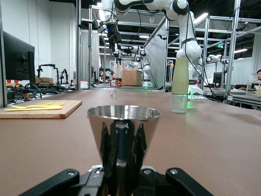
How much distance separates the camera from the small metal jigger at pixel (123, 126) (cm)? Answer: 8.5 centimetres
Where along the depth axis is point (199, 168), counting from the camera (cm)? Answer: 25.2 centimetres
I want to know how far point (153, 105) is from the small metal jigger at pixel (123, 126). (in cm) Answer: 78.8 centimetres
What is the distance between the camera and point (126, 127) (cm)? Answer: 8.5 centimetres
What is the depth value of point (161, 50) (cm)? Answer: 274.0 centimetres
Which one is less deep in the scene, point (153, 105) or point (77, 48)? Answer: Point (153, 105)
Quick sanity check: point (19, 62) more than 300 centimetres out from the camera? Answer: No
